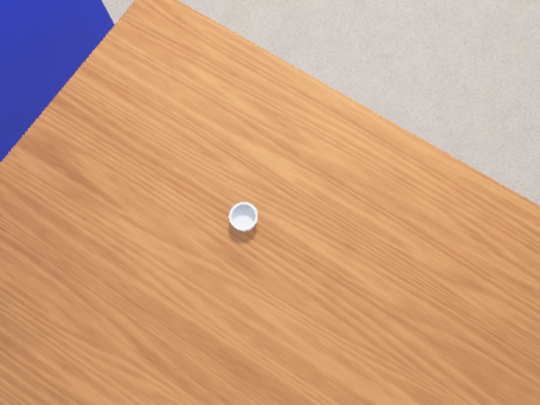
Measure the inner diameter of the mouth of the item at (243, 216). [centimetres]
3.3
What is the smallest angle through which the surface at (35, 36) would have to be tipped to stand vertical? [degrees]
0
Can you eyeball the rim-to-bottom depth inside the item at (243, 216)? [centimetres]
1.5
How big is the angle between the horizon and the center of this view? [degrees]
75
